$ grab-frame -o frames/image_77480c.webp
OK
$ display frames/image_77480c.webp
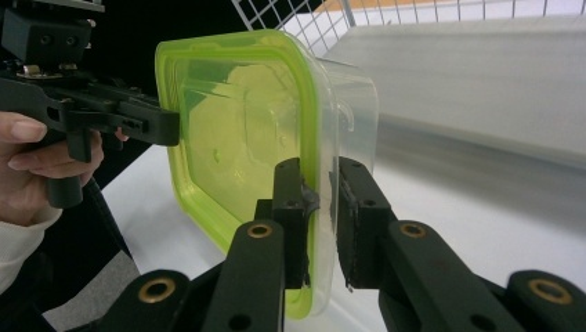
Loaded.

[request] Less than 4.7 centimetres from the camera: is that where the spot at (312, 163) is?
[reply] no
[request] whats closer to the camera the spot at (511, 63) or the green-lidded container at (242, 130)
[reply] the green-lidded container at (242, 130)
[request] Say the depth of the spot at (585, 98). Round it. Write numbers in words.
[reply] twenty-one centimetres
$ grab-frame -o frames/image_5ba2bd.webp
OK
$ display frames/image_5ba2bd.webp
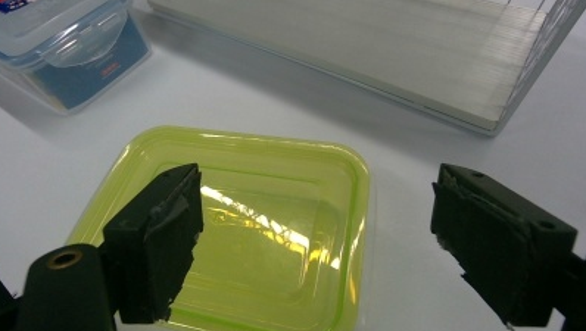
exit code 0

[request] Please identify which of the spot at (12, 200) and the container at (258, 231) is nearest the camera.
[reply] the container at (258, 231)
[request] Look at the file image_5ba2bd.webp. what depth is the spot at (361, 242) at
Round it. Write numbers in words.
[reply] fifteen centimetres
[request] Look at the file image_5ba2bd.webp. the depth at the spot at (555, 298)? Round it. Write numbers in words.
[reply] seven centimetres
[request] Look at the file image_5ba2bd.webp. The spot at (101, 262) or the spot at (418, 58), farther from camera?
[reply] the spot at (418, 58)
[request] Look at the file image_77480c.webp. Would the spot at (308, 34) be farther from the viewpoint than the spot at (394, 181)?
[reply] yes
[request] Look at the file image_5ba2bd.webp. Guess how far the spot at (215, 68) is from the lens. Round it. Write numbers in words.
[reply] thirty-one centimetres
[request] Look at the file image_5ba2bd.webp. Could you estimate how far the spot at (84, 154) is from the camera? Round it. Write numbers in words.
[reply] twenty-seven centimetres
